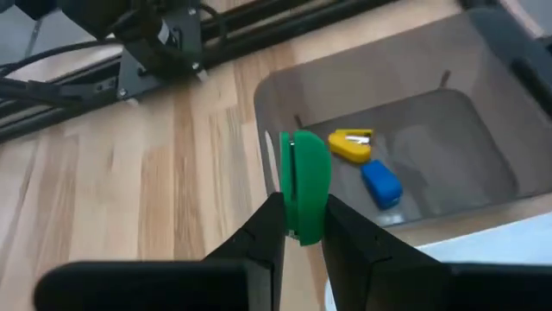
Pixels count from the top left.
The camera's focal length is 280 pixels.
> Farther one, the small green stapler at pixel (304, 183) or the blue stapler at pixel (380, 183)?
the blue stapler
> is the camera less than 0.4 m away from the yellow stapler at pixel (350, 144)
Answer yes or no.
yes
> In the actual world, the blue stapler at pixel (380, 183) is how far from the small green stapler at pixel (304, 183)? Give it in m.
0.153 m
